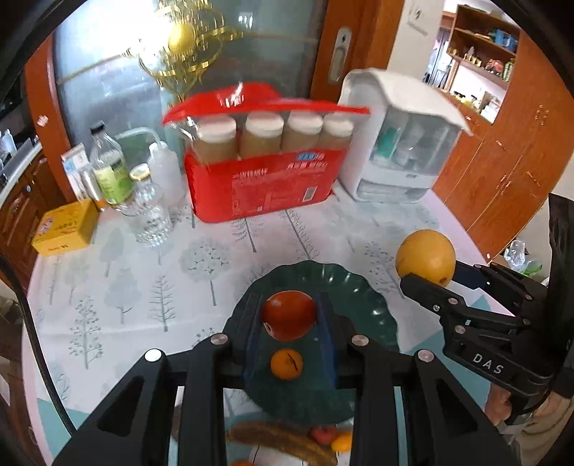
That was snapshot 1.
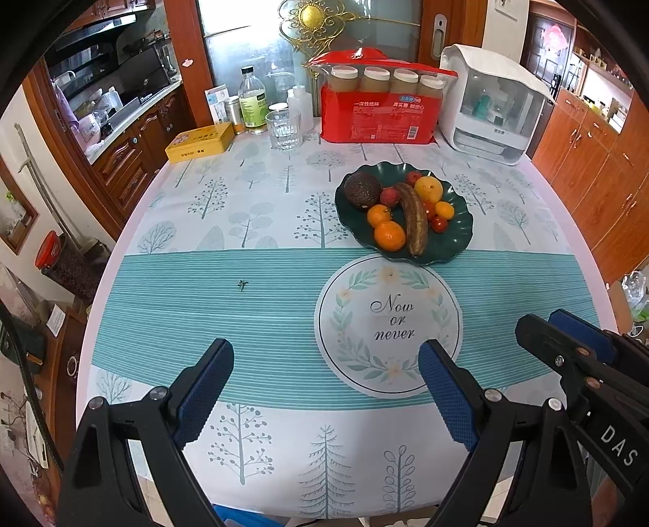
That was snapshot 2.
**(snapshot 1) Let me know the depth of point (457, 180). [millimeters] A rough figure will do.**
The depth of point (457, 180) is 1439 mm.

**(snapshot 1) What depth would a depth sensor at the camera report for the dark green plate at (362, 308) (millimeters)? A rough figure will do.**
The dark green plate at (362, 308) lies at roughly 318 mm from the camera.

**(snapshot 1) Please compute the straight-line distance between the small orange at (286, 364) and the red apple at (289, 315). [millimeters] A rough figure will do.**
From the small orange at (286, 364) to the red apple at (289, 315) it is 164 mm.

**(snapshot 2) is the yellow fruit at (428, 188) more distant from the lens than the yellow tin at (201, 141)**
No.

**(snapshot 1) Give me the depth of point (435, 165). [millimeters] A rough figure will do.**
From where the picture was taken, point (435, 165) is about 423 mm away.

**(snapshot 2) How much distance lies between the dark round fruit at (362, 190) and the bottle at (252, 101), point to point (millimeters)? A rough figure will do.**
The distance of the dark round fruit at (362, 190) from the bottle at (252, 101) is about 424 mm.

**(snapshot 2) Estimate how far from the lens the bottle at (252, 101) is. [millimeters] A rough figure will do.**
The bottle at (252, 101) is at a depth of 509 mm.

